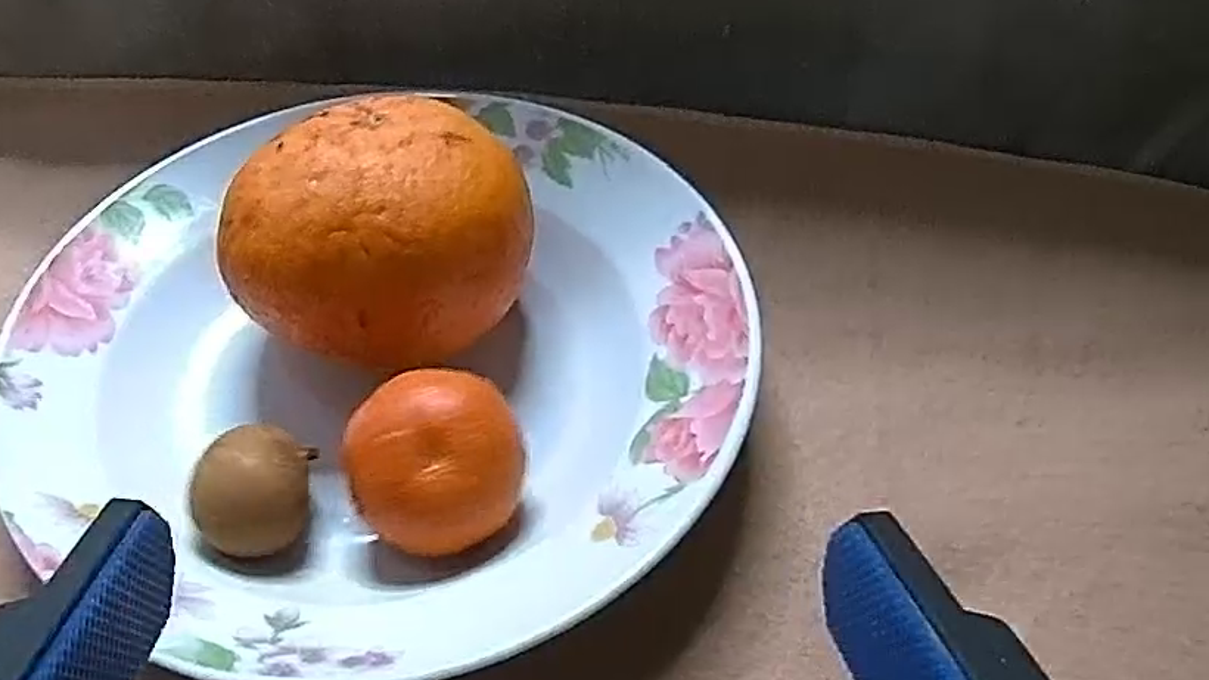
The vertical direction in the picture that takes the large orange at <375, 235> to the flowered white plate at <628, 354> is down.
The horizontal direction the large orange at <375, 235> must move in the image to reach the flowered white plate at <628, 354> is right.
